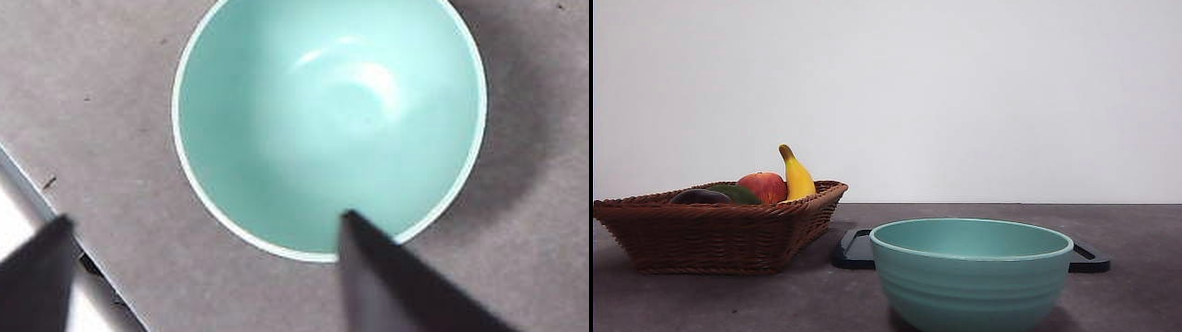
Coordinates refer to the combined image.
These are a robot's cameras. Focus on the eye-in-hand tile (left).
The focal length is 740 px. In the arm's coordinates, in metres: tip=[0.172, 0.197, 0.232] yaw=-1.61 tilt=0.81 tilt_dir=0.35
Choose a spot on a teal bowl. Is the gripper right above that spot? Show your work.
Teal bowl: at (330, 101)
Going straight down, the gripper lands at: (387, 304)
Offset right in the image ≈ -0.015 m
Offset up in the image ≈ 0.084 m
Image right, in the arm's axes = (cos(yaw), sin(yaw)) = (cos(-1.61), sin(-1.61)) = (-0.039, -0.999)
Image up, in the arm's axes = (-sin(yaw), cos(yaw)) = (0.999, -0.039)
Move = offset right · image right + offset up · image up = -0.015 · (-0.039, -0.999) + 0.084 · (0.999, -0.039) = (0.085, 0.012) m
Goal = tip + move = (0.172, 0.197) + (0.085, 0.012) = (0.257, 0.209) m
Length of the move = √(0.085² + 0.012²) = 0.086 m
Lined up (within 0.02 m)? 0.086 ≥ 0.02, so no
